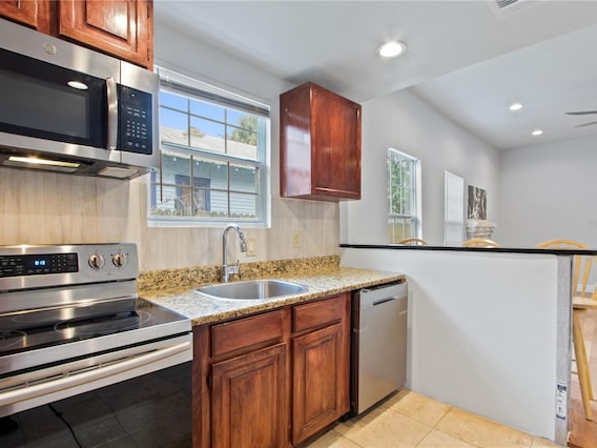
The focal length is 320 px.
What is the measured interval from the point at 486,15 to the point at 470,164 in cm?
420

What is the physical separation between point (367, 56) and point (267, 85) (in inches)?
28.2

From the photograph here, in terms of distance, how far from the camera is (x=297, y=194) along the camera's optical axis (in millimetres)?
2290

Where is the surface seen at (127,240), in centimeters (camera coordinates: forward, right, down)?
(162, -87, 8)

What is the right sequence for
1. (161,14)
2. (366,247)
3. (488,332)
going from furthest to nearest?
(366,247), (488,332), (161,14)

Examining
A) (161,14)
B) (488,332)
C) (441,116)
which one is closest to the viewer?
(161,14)

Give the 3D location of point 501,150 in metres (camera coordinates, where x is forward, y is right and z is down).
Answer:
(6.91, 4.27, -1.54)

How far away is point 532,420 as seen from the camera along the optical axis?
6.27ft

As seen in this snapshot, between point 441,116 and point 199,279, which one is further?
point 441,116

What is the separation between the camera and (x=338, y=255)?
9.26 feet

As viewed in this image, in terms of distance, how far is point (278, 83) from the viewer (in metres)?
2.41

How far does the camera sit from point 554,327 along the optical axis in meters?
1.83

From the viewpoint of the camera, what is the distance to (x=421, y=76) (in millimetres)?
2365

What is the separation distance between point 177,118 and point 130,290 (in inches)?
41.3

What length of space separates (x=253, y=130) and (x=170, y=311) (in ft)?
4.94

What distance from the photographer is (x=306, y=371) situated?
5.54 feet

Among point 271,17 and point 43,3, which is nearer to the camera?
point 43,3

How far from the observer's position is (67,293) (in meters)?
1.32

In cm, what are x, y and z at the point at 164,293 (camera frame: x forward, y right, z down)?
(163, -68, 35)

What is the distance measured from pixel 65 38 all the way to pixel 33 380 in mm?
1142

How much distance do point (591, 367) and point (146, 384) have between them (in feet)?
11.4

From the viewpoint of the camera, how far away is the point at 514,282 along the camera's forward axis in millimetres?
1954

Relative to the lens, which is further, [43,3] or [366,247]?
[366,247]
